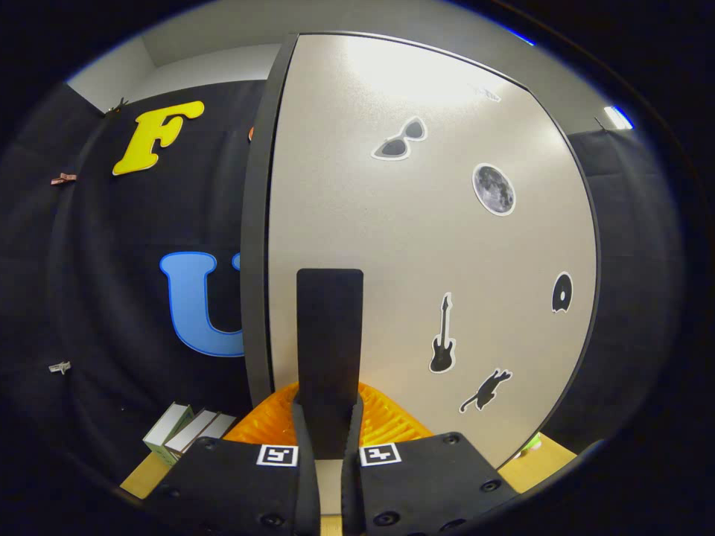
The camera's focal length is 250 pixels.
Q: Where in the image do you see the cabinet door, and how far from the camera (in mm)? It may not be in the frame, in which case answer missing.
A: (428, 246), 142 mm
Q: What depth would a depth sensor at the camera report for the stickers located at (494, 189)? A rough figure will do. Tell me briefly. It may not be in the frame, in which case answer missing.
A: The stickers located at (494, 189) sits about 149 mm away.
